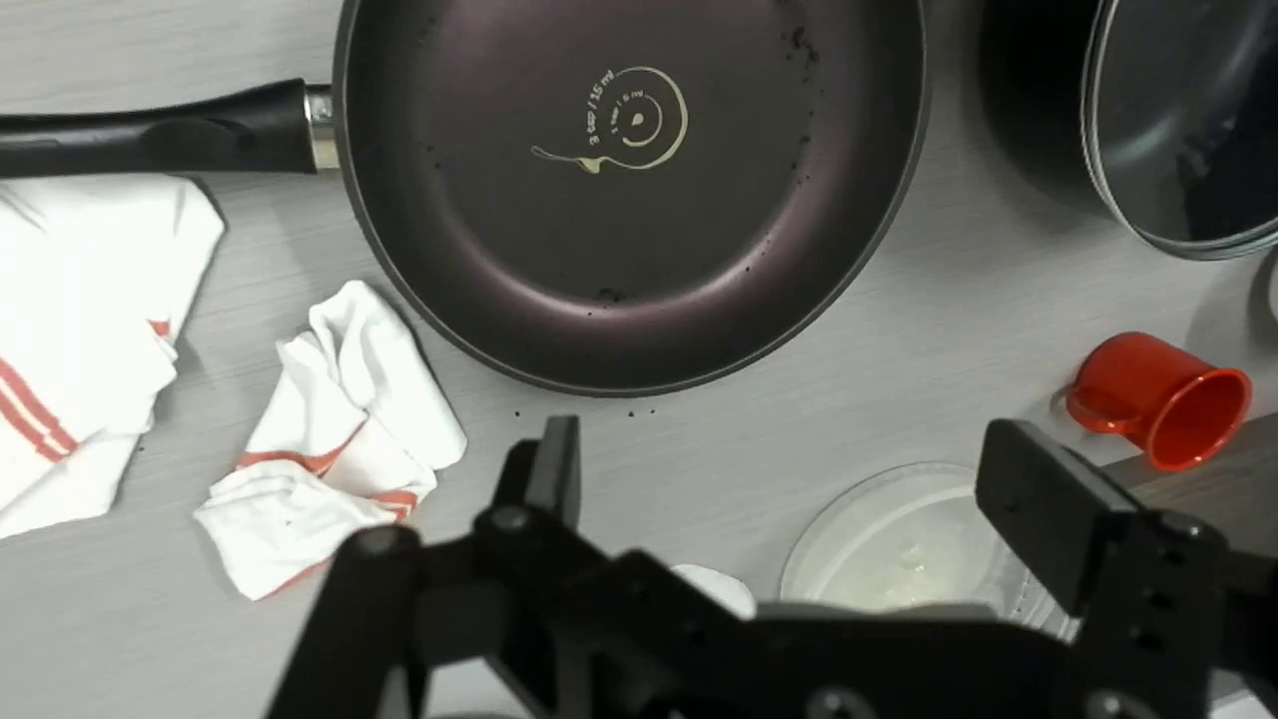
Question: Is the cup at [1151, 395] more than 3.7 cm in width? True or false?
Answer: True.

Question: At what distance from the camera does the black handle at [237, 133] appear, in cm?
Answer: Around 32.2 cm.

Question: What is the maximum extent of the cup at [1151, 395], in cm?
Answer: Around 12.8 cm.

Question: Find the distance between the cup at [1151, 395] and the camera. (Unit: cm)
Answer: Around 56.8 cm.

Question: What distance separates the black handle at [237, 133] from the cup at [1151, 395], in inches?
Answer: Around 25.0 in.

